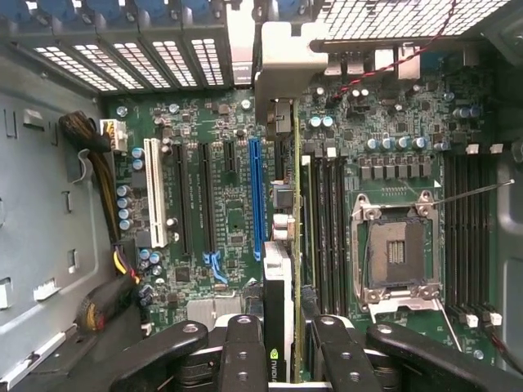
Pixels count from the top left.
Query: How far back is the open CPU socket located at [396, 249] relative to the surface at [47, 222], as seen by the camera (millimetres)?
Result: Estimated 90 millimeters.
Query: Along the viewing direction, how far away is the surface at [90, 34] (millimetres)?
Result: 153 millimeters, roughly.
Query: Is it the gpu located at [279, 287] or the surface at [179, 319] that's closer to the camera?
Result: It's the gpu located at [279, 287].
Query: I'd like to know how much farther the surface at [506, 328] is than the surface at [206, 377] from where the camera is. Give it in millimetres.
Result: I'd say 181 millimeters.
Query: Tell me the distance between the camera and the surface at [521, 223]. Give it in millimetres.
Result: Roughly 258 millimeters from the viewpoint.
Query: For this image, determine the depth of the surface at [464, 134]. Give it in millimetres.
Result: Looks like 266 millimeters.
